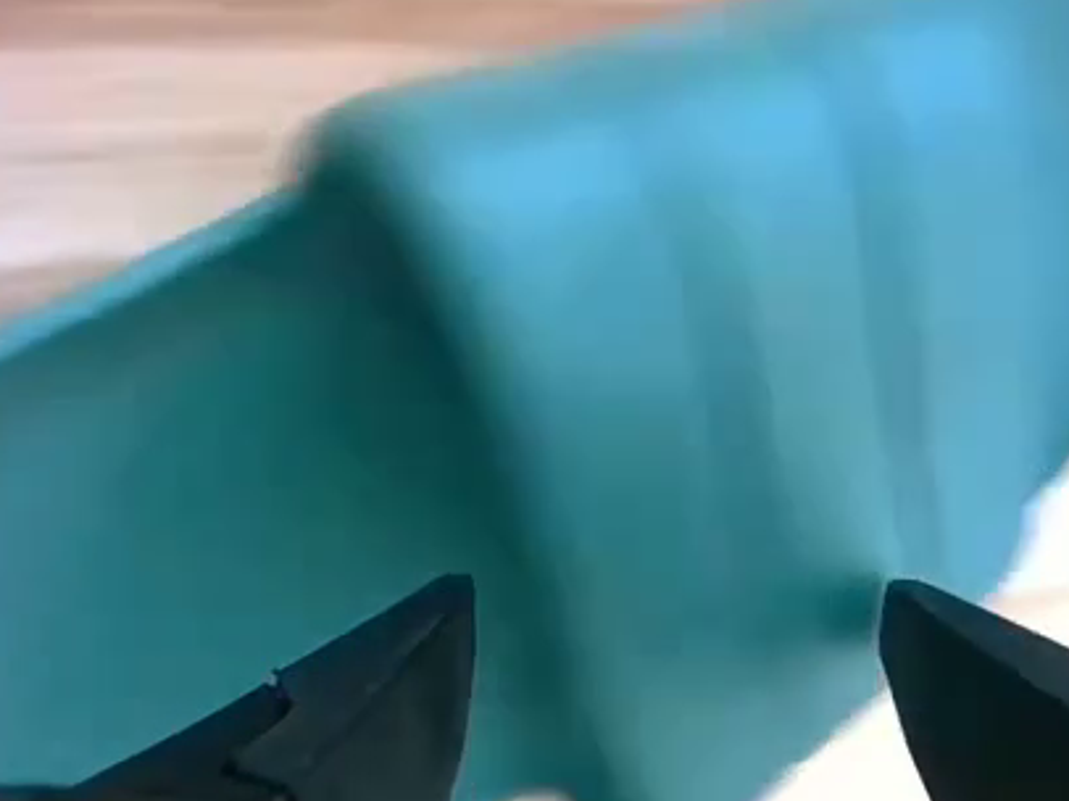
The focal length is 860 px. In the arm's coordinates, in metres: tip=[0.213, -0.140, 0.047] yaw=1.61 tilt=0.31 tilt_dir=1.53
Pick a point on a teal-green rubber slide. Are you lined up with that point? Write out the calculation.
Teal-green rubber slide: at (670, 328)
Spot straight below the gripper: (684, 614)
Error right in the image ≈ -0.004 m
Error up in the image ≈ 0.038 m
Image right, in the arm's axes = (cos(yaw), sin(yaw)) = (cos(1.61), sin(1.61)) = (-0.039, 0.999)
Image up, in the arm's axes = (-sin(yaw), cos(yaw)) = (-0.999, -0.039)
Move = error right × image right + error up × image up = -0.004 × (-0.039, 0.999) + 0.038 × (-0.999, -0.039) = (-0.038, -0.005) m
Goal = tip + move = (0.213, -0.140) + (-0.038, -0.005) = (0.175, -0.145) m
Distance to move = √((-0.038)² + (-0.005)²) = 0.038 m
Lined up (within 0.02 m)? 0.038 ≥ 0.02, so no
